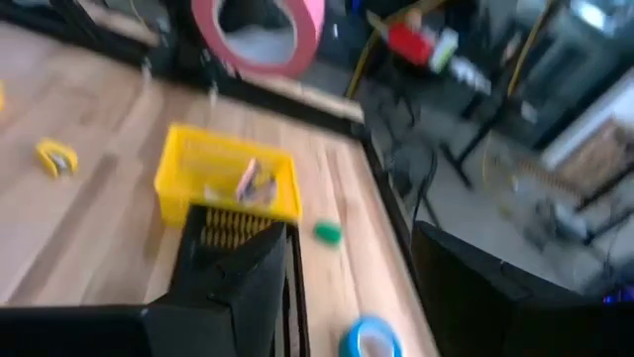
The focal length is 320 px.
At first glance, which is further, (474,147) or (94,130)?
(474,147)

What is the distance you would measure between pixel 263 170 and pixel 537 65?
3914 mm

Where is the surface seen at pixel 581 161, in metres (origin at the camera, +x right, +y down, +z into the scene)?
(2.867, -0.203, 3.495)

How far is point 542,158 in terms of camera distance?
12.796ft

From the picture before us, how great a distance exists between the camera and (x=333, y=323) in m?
0.341

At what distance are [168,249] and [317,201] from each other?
22.2 centimetres

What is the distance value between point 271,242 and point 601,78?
4.469 meters

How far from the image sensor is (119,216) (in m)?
0.321

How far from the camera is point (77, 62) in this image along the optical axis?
46.8 centimetres

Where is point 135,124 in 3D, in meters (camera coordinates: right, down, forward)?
(-0.250, -0.074, 0.426)

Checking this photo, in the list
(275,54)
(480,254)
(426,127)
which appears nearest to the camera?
(480,254)

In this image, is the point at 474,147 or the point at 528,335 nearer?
the point at 528,335

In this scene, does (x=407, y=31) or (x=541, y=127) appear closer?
(x=407, y=31)

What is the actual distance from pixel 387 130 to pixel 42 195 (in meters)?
3.056

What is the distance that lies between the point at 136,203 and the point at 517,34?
367.1 cm

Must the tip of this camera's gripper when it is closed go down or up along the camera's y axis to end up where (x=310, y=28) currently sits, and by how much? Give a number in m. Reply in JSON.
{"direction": "up", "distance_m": 0.088}

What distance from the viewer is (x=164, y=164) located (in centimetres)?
33.4

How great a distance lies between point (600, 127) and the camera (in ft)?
11.127

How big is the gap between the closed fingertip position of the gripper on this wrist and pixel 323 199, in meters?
0.382

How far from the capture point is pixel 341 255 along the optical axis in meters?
0.420

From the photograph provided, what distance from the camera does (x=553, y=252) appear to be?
280.5 centimetres

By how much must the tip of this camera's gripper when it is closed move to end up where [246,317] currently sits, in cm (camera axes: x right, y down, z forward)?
(-2.6, 1.0, -4.3)

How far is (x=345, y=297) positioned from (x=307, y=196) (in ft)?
0.529

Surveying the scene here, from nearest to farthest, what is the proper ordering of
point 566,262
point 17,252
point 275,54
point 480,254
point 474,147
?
1. point 480,254
2. point 275,54
3. point 17,252
4. point 566,262
5. point 474,147

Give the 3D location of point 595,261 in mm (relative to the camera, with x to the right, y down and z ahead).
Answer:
(2438, 727, 2822)

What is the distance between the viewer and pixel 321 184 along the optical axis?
51.7 centimetres

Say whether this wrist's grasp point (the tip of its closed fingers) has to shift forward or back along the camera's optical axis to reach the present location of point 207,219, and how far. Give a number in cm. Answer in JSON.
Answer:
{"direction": "forward", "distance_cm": 21.2}
